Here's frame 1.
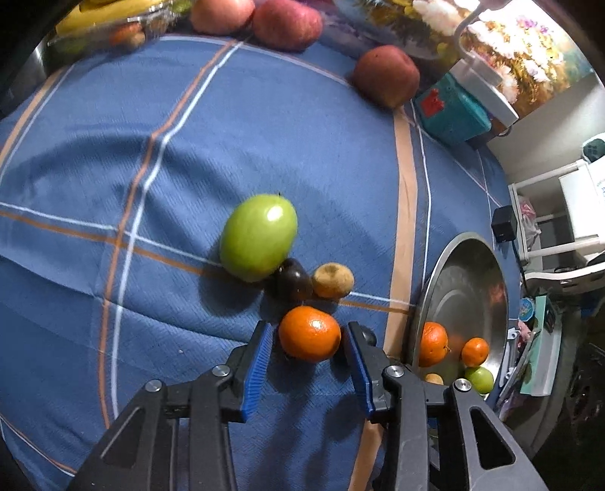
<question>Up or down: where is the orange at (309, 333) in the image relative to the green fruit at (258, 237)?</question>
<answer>down</answer>
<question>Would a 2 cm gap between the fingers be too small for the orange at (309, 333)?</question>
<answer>yep</answer>
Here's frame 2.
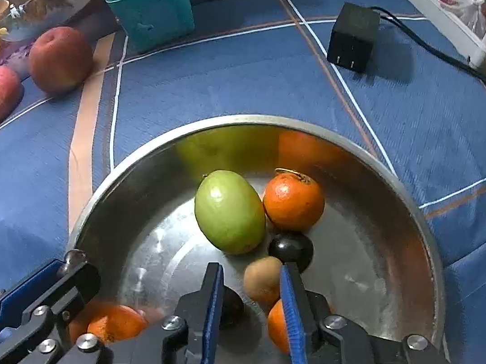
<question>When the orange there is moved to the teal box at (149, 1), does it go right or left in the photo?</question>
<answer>left</answer>
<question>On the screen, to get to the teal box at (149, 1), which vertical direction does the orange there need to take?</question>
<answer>up</answer>
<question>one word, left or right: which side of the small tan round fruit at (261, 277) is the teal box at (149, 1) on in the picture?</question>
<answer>left</answer>
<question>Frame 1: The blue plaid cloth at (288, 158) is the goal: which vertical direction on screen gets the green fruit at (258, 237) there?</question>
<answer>up</answer>
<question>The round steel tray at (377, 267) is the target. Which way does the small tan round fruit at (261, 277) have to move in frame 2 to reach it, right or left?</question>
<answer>right</answer>
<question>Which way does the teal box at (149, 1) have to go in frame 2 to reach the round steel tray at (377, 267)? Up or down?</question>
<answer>down</answer>
